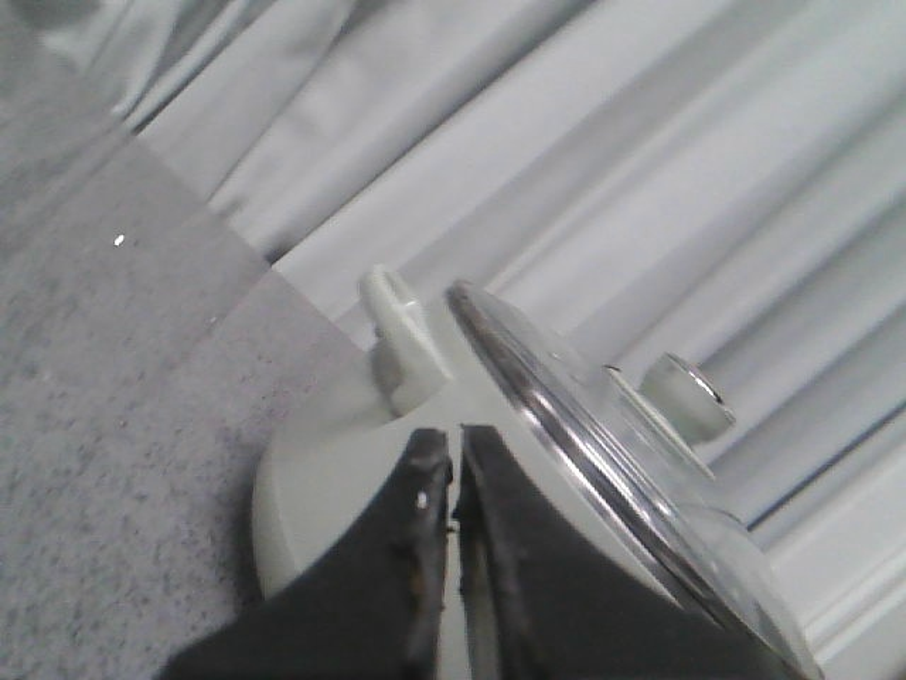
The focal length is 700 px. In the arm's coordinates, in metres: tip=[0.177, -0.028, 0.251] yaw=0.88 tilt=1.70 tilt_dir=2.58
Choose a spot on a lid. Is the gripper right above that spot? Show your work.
Lid: at (623, 469)
Where the gripper would land: below the image
Gap right in the image ~ 0.073 m
Gap up in the image ~ 0.116 m
Image right, in the arm's axes = (cos(yaw), sin(yaw)) = (cos(0.88), sin(0.88)) = (0.637, 0.771)
Image up, in the arm's axes = (-sin(yaw), cos(yaw)) = (-0.771, 0.637)
Move = gap right * image right + gap up * image up = 0.073 * (0.637, 0.771) + 0.116 * (-0.771, 0.637) = (-0.043, 0.130) m
Goal = tip + move = (0.177, -0.028) + (-0.043, 0.130) = (0.134, 0.102) m
Length of the move = sqrt((-0.043)**2 + 0.130**2) = 0.137 m
Lined up (within 0.02 m)? 0.137 >= 0.02, so no
